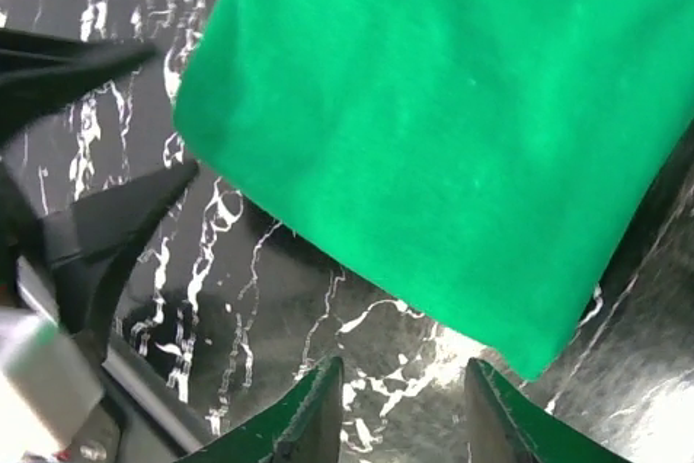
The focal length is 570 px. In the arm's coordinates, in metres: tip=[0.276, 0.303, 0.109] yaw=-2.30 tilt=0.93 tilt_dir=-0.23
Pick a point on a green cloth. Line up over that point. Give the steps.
Green cloth: pixel (459, 114)
Going straight down, the gripper lands at: (513, 334)
Offset right in the image ≈ -0.022 m
Offset up in the image ≈ 0.083 m
Image right, in the arm's axes = (cos(yaw), sin(yaw)) = (cos(-2.30), sin(-2.30)) = (-0.666, -0.746)
Image up, in the arm's axes = (-sin(yaw), cos(yaw)) = (0.746, -0.666)
Move = offset right · image right + offset up · image up = -0.022 · (-0.666, -0.746) + 0.083 · (0.746, -0.666) = (0.077, -0.039) m
New position = tip + move = (0.276, 0.303) + (0.077, -0.039) = (0.353, 0.264) m
Distance to move = √(0.077² + (-0.039)²) = 0.086 m
Lined up to begin with (within 0.02 m)? 0.086 ≥ 0.02, so no
